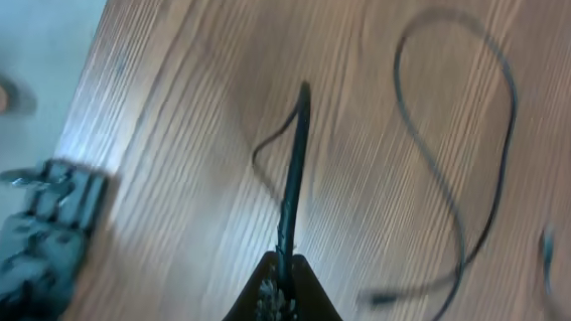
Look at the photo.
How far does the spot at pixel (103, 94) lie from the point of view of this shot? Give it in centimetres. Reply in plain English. The camera is separated from the spot at pixel (103, 94) by 32.1 centimetres.
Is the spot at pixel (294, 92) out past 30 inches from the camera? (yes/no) No
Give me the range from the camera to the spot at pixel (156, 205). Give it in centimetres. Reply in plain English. The spot at pixel (156, 205) is at a depth of 33.2 centimetres.
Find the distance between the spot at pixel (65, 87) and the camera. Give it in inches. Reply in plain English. Along the camera's viewing axis, the spot at pixel (65, 87) is 38.1 inches out.
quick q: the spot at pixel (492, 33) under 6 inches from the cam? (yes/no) No
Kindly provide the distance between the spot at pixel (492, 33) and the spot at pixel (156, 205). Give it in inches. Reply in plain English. Measured point to point, the spot at pixel (492, 33) and the spot at pixel (156, 205) are 16.7 inches apart.
